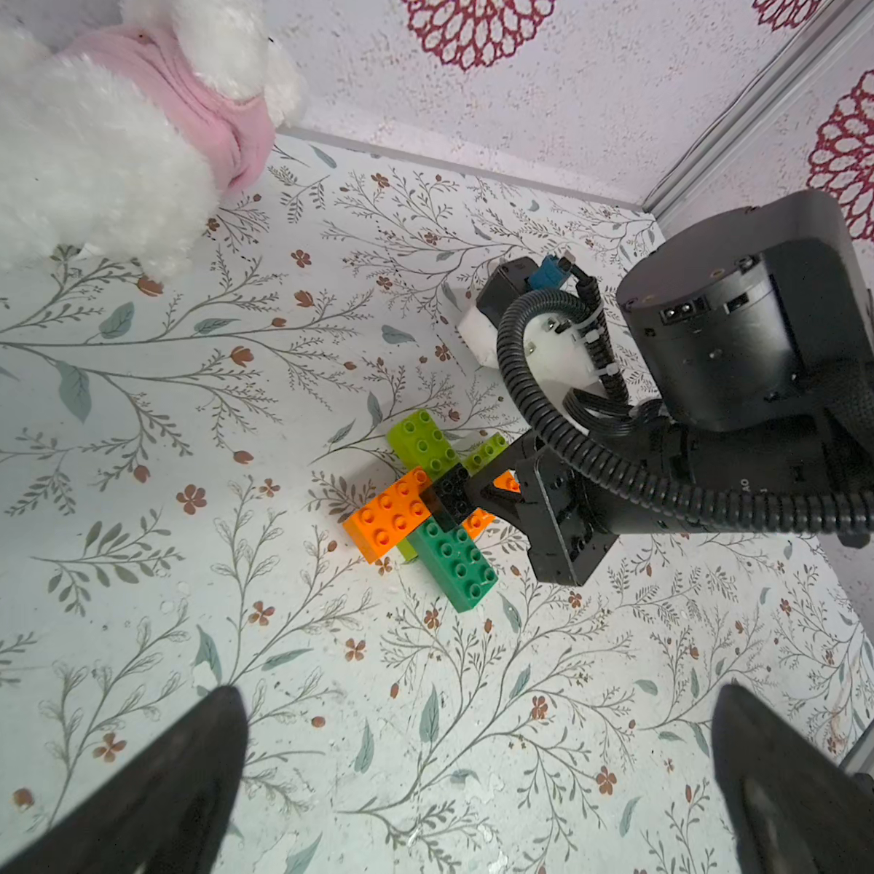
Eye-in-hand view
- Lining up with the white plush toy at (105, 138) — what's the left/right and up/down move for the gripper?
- 20.4 centimetres left; 10.2 centimetres up
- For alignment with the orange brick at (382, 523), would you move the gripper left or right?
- left
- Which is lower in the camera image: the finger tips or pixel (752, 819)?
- pixel (752, 819)
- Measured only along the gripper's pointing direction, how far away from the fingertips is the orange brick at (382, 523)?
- about 20.4 centimetres
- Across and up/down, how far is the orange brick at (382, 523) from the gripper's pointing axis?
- 6.9 centimetres left; 11.0 centimetres down
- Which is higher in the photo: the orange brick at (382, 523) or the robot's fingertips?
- the orange brick at (382, 523)
